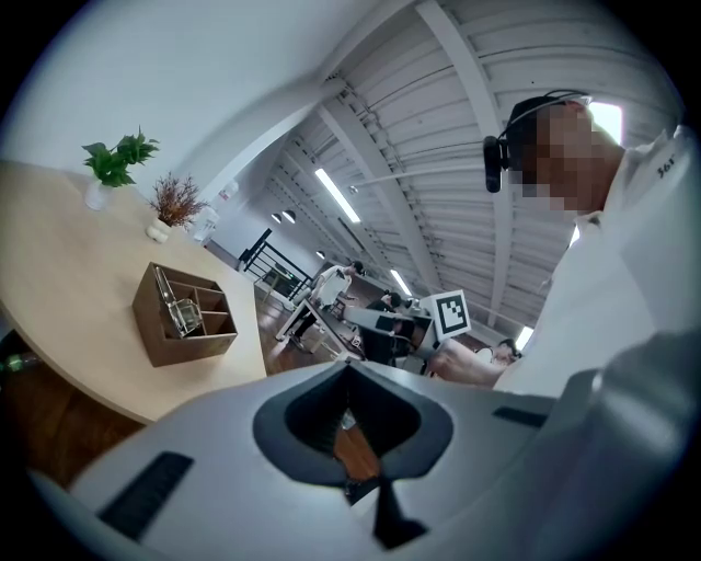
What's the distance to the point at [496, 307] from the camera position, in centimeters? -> The camera is 261.8 cm from the point at [496, 307].
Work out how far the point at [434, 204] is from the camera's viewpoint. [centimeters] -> The camera is 218.3 cm from the point at [434, 204].
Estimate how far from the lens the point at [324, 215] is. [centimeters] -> Somewhere near 451.7 cm.
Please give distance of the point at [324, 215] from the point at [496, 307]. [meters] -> Looks like 4.734 m.
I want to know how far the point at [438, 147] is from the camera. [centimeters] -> About 140.9 cm.
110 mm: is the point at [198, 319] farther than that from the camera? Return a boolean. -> true
